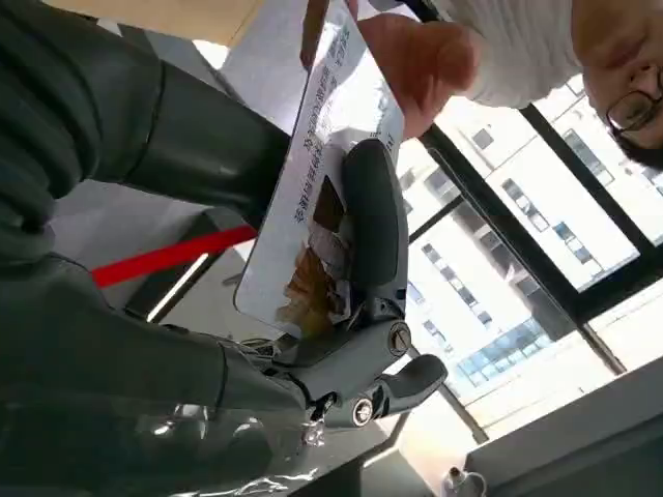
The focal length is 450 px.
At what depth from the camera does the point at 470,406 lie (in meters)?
4.094

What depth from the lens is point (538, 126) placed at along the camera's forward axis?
3.234 meters

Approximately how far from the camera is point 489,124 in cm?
347.9

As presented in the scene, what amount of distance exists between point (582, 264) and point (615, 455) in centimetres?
135.7

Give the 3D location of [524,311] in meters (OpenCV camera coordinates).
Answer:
(1.648, 0.536, 3.692)

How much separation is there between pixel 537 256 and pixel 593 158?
0.819 m

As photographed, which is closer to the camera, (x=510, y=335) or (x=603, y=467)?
(x=603, y=467)

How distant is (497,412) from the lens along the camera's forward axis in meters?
4.004

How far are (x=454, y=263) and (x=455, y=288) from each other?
23.0cm

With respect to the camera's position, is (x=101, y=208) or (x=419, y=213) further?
(x=419, y=213)

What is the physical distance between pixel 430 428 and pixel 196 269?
2.317 m

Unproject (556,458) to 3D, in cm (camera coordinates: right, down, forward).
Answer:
(160.0, 149.3, 303.2)

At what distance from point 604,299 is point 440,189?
1.556 metres

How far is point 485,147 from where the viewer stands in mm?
3519

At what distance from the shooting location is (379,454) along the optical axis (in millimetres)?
3279

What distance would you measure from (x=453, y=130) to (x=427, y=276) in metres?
1.303

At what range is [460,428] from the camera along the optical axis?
3971 millimetres

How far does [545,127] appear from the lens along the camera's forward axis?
3.210m

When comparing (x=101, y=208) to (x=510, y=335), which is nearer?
(x=101, y=208)

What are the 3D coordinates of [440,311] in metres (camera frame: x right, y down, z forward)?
(1.007, 0.577, 4.047)

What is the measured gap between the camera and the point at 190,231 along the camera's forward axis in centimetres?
365.5
